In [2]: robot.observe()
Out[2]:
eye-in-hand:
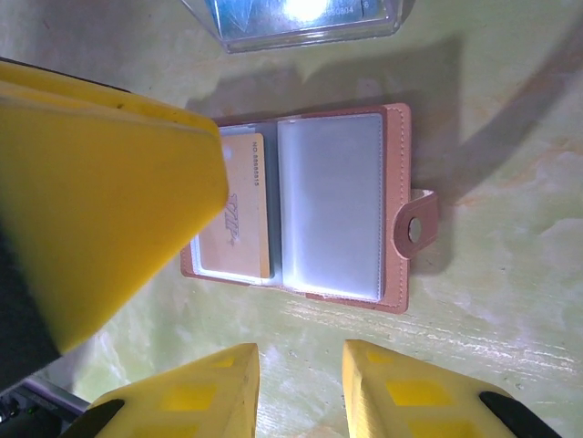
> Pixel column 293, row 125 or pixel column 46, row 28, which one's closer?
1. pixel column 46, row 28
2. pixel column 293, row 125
2.
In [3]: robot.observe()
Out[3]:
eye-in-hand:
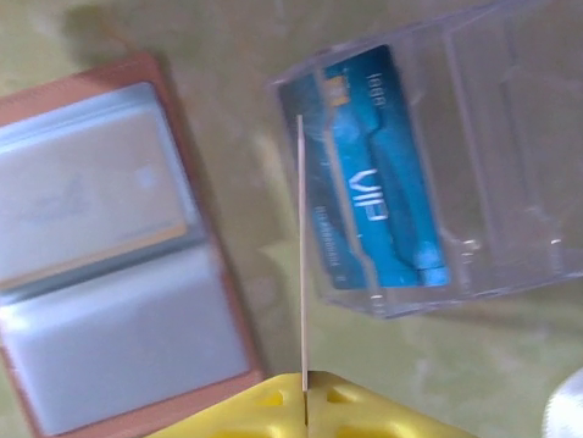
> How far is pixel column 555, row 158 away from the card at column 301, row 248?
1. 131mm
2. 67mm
1.
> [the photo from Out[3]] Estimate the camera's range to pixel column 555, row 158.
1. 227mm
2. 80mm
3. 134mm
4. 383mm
1.
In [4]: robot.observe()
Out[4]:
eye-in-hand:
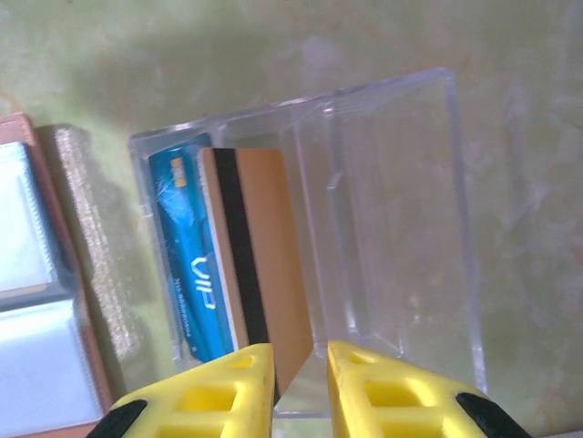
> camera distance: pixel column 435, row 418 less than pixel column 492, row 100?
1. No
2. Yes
2.
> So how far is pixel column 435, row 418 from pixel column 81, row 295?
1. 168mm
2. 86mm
1.
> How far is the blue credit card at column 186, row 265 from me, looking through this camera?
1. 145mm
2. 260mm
1.
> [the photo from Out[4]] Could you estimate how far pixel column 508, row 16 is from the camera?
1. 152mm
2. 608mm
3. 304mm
1.
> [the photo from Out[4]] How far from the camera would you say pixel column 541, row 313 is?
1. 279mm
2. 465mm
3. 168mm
3.
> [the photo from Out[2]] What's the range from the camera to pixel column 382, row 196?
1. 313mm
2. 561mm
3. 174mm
3.
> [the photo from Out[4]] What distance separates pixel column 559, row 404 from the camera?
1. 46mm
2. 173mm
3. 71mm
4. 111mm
2.
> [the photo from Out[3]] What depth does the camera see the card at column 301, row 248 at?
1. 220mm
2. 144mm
1.
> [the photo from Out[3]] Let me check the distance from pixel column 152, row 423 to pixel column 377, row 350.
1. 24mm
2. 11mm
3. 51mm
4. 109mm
4.
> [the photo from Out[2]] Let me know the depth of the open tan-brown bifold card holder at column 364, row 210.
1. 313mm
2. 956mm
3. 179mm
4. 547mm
3.
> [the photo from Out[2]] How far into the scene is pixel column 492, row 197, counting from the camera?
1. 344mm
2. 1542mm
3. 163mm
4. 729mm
3.
